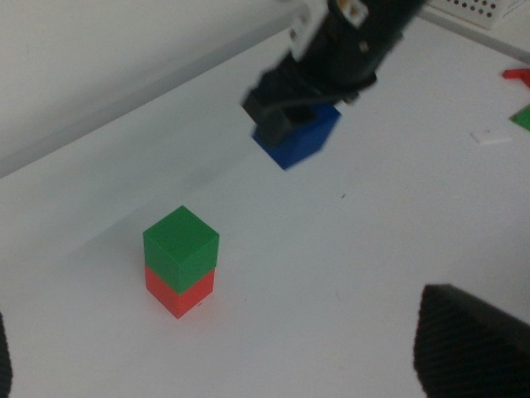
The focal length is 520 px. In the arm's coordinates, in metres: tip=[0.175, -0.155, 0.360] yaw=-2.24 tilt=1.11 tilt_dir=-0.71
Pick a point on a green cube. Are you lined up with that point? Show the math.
Green cube: pixel (183, 243)
Going straight down, the gripper lands: below the image
Error right in the image ≈ 0.005 m
Error up in the image ≈ 0.217 m
Image right, in the arm's axes = (cos(yaw), sin(yaw)) = (cos(-2.24), sin(-2.24)) = (-0.620, -0.784)
Image up, in the arm's axes = (-sin(yaw), cos(yaw)) = (0.784, -0.620)
Move = error right * image right + error up * image up = 0.005 * (-0.620, -0.784) + 0.217 * (0.784, -0.620) = (0.167, -0.138) m
Goal = tip + move = (0.175, -0.155) + (0.167, -0.138) = (0.342, -0.293) m
Distance to move = sqrt(0.167^2 + (-0.138)^2) = 0.217 m
Lined up (within 0.02 m)? 0.217 >= 0.02, so no
